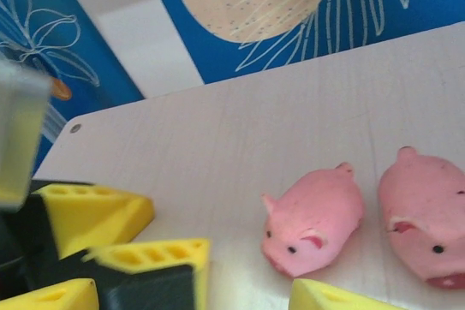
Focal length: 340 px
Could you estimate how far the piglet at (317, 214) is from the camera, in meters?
Its depth is about 0.126 m.
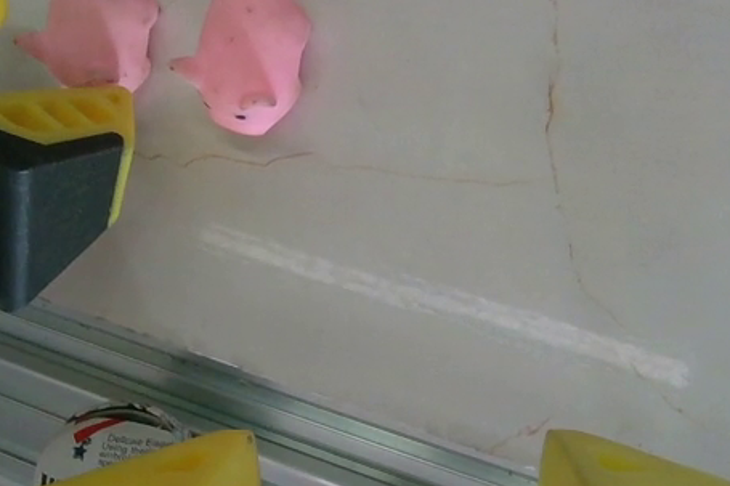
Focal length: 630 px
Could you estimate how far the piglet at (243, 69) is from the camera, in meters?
Its depth is about 0.179 m.
